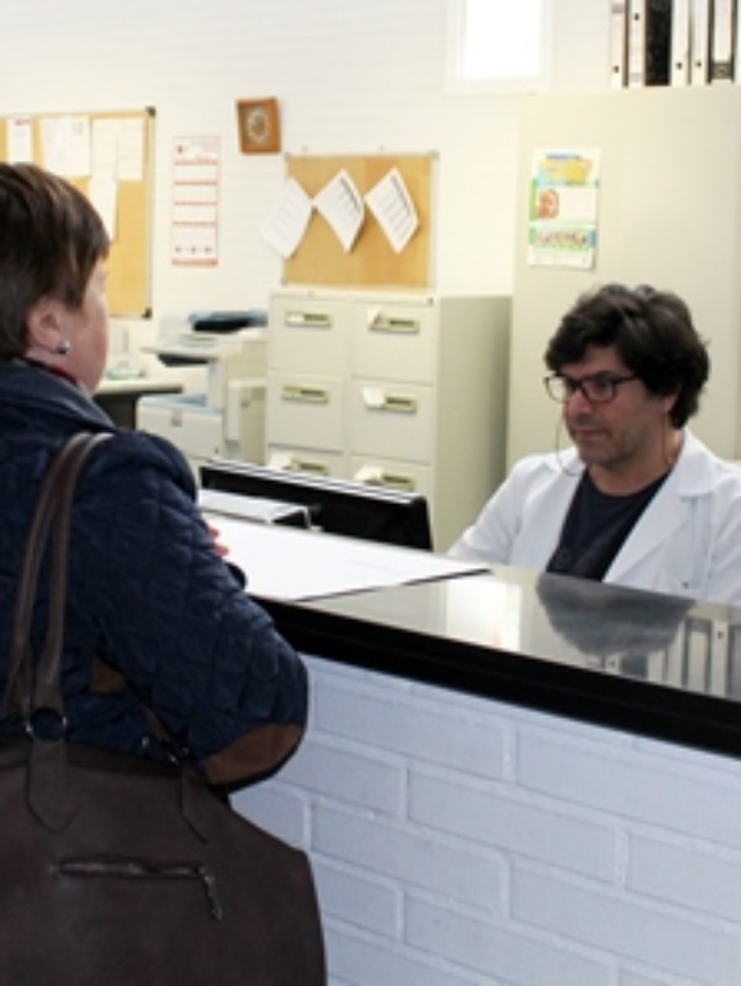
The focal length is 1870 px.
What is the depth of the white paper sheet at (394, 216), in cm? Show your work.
Edge pixels: (378, 180), (409, 243)
Real size ~ 27.6 cm
Size in pixels = sqrt((409 - 378)**2 + (243 - 180)**2) = 70 px
Depth = focal length * real size / size in pixels = 1870 * 27.6 / 70 = 737.3 cm
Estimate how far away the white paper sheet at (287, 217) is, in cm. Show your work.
Edge pixels: (303, 188), (273, 251)
Real size ~ 29.3 cm
Size in pixels = sqrt((303 - 273)**2 + (251 - 188)**2) = 70 px
Depth = focal length * real size / size in pixels = 1870 * 29.3 / 70 = 782.7 cm
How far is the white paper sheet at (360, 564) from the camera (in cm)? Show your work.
Edge pixels: (217, 536), (479, 571)
Real size ~ 31.0 cm
Size in pixels = sqrt((479 - 217)**2 + (571 - 536)**2) = 264 px
Depth = focal length * real size / size in pixels = 1870 * 31.0 / 264 = 219.6 cm
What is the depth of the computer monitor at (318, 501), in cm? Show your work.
Edge pixels: (200, 482), (431, 523)
Real size ~ 33.2 cm
Size in pixels = sqrt((431 - 200)**2 + (523 - 482)**2) = 235 px
Depth = focal length * real size / size in pixels = 1870 * 33.2 / 235 = 264.2 cm
